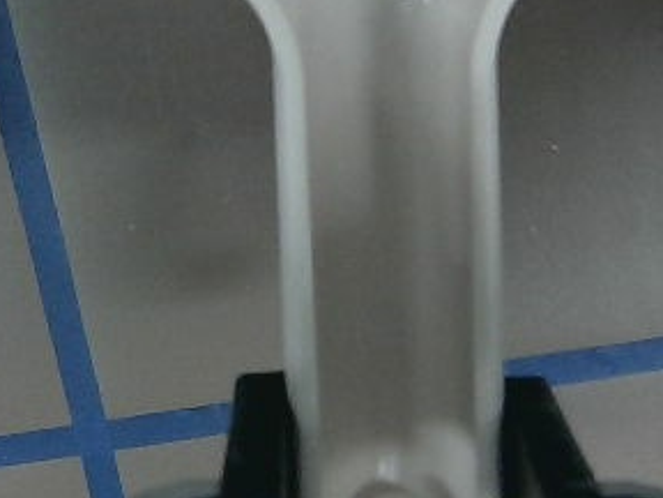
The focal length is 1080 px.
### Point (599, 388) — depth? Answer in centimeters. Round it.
31 cm

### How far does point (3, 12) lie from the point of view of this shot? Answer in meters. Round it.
0.27 m

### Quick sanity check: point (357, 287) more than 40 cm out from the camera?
no

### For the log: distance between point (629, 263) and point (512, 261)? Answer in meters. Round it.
0.03 m

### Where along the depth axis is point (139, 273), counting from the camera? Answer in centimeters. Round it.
30 cm

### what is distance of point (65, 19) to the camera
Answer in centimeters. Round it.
27 cm

